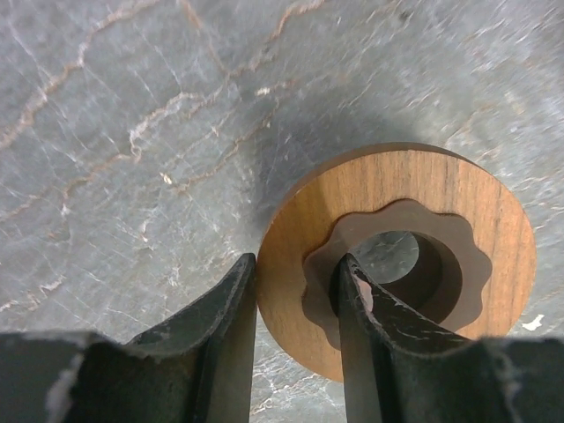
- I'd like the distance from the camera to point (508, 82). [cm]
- Approx. 15.4 centimetres
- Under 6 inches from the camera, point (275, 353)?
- No
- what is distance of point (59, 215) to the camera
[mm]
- Approx. 188 millimetres
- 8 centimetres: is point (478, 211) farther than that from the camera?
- Yes
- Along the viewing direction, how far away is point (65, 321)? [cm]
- Approx. 20.8 centimetres
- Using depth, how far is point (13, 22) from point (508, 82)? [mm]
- Approx. 206 millimetres
